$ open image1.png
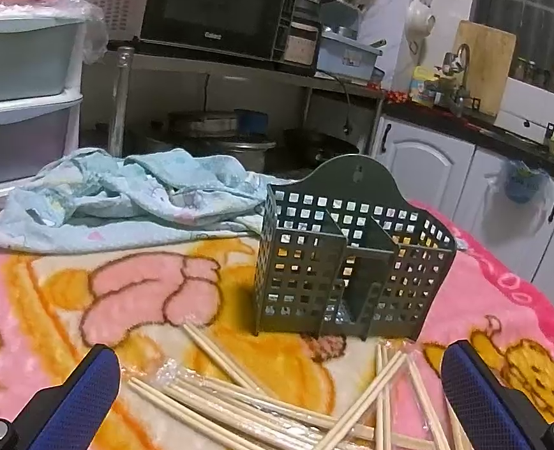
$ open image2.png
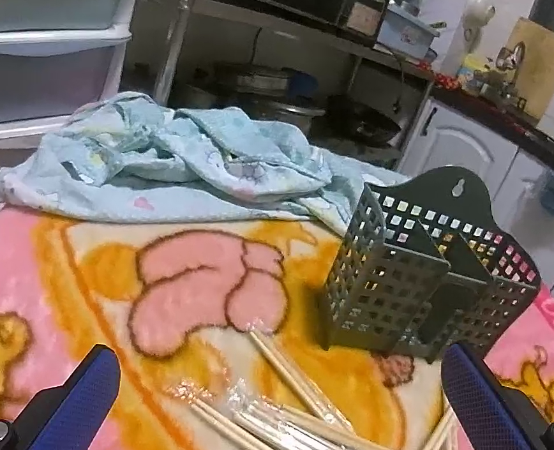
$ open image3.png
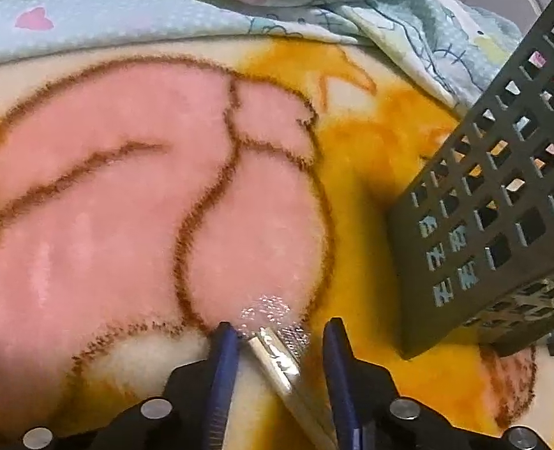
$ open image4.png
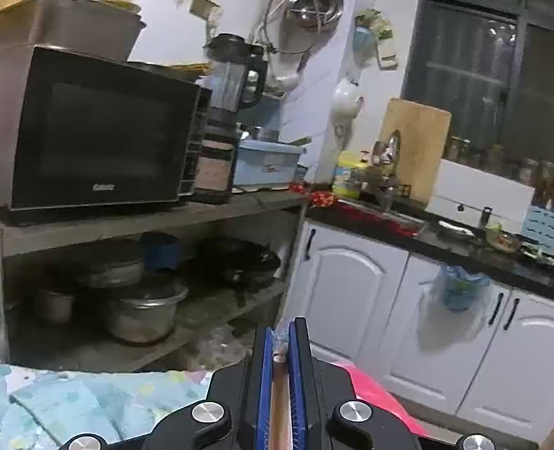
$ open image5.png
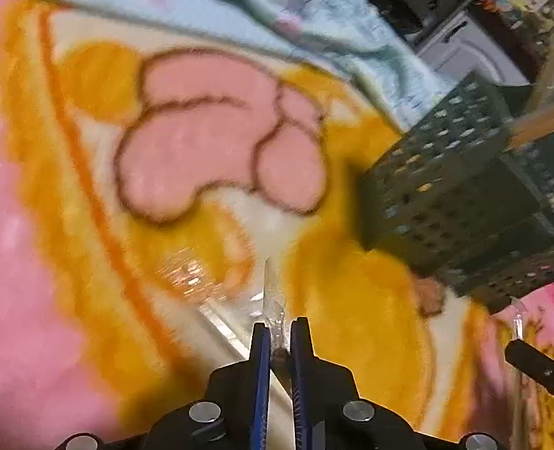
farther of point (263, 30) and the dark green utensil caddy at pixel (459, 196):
point (263, 30)
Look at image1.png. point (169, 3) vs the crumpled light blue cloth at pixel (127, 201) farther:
point (169, 3)
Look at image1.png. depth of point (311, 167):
148.4 cm
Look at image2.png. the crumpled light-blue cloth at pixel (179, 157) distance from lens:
43.5 cm
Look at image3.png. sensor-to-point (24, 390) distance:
8.7 cm
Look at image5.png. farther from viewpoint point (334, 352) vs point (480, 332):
point (480, 332)
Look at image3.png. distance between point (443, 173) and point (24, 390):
16.2 cm
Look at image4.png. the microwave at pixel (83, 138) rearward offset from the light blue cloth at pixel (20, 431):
23.5 cm
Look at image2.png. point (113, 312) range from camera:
27.3 cm
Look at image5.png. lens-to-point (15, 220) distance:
13.2 cm
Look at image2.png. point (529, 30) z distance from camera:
150.4 cm
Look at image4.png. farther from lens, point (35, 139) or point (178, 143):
point (178, 143)
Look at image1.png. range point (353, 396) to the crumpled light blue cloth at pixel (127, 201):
36.1 cm
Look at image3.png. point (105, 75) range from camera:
15.6 cm
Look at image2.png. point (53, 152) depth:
38.4 cm
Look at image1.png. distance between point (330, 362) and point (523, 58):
211.5 cm
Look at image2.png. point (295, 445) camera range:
22.1 cm
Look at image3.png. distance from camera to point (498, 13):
103.2 cm
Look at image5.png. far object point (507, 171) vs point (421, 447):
point (507, 171)
